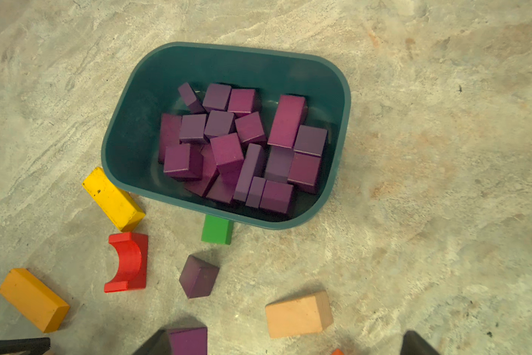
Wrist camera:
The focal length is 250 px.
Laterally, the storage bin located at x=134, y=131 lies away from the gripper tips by 175 mm to the left.
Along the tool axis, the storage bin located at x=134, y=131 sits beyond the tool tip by 218 mm.
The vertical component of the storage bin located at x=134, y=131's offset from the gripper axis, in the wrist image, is 26 mm up.
